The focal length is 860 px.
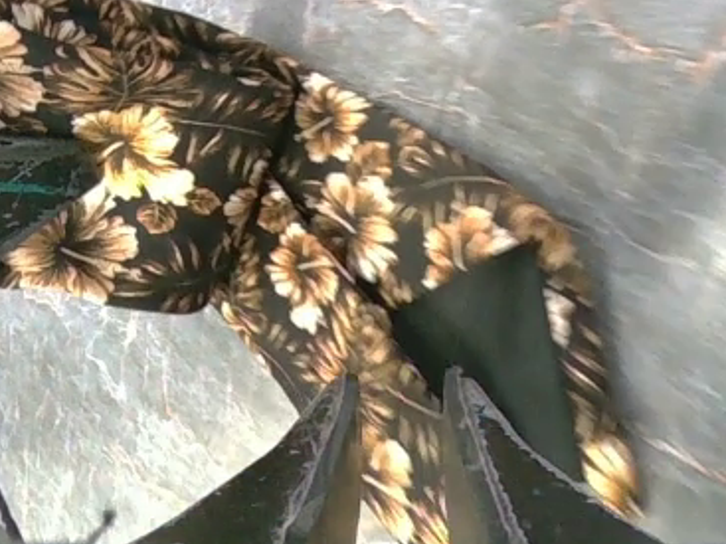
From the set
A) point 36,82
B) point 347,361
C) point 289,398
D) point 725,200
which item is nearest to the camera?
point 725,200

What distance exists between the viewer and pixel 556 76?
0.165 metres

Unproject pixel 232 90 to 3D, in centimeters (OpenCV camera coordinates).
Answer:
(-2.9, -4.1, 19.8)

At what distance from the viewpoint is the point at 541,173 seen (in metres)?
0.168

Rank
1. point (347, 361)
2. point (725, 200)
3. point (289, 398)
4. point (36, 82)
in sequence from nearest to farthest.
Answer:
1. point (725, 200)
2. point (36, 82)
3. point (347, 361)
4. point (289, 398)

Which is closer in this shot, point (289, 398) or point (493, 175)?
point (493, 175)

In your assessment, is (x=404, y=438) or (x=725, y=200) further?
(x=404, y=438)

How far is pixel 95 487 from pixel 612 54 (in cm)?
22.4

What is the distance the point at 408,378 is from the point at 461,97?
61mm

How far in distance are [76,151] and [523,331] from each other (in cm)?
10.1

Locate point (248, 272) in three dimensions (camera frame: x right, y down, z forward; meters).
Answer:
(-0.028, 0.000, 0.215)

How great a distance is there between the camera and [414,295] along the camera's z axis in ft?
0.598

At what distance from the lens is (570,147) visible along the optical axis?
0.163 metres

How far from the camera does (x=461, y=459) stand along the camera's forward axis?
0.347ft

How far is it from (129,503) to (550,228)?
181 mm

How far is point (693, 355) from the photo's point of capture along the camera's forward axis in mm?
146

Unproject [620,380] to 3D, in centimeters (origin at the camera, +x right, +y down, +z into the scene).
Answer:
(4.8, 2.0, 15.5)

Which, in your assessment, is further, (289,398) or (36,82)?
(289,398)

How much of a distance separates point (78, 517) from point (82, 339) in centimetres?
6.3

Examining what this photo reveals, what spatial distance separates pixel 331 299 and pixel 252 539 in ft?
0.388

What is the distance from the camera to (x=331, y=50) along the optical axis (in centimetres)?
21.0

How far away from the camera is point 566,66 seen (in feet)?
0.537

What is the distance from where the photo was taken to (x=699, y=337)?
14.5cm
